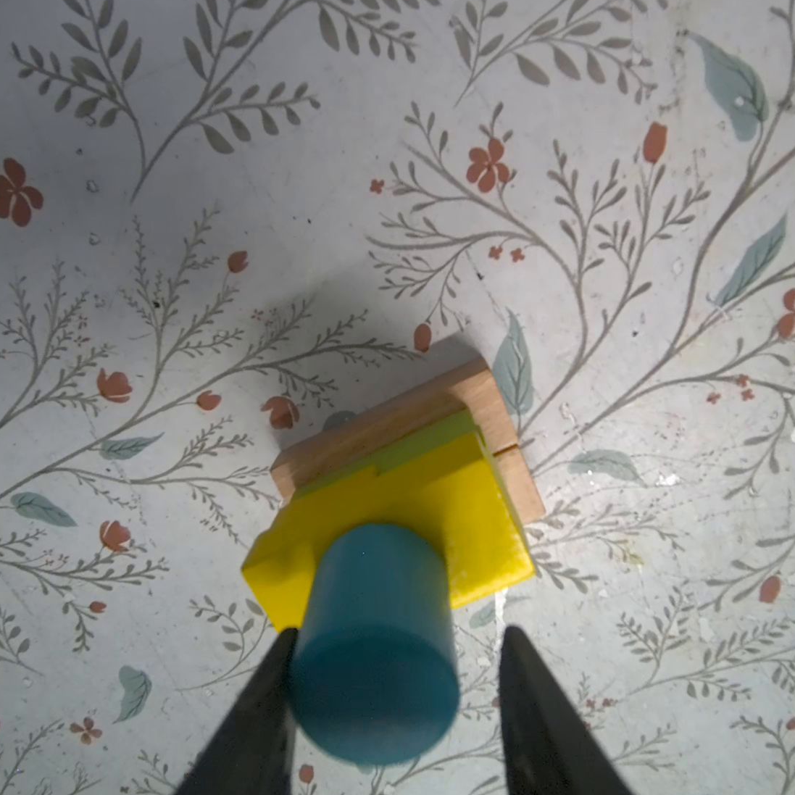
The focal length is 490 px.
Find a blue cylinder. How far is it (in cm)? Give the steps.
Location: (371, 683)
Endpoints: (294, 653), (452, 636)
Span in pixels = sqrt((452 - 294)^2 + (653 - 636)^2) = 159 px
Actual span: about 2.7 cm
Depth = focal length * actual span / span in pixels = 490 * 2.7 / 159 = 8.3 cm
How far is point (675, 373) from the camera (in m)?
0.158
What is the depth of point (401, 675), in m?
0.080
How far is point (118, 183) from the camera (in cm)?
14.7
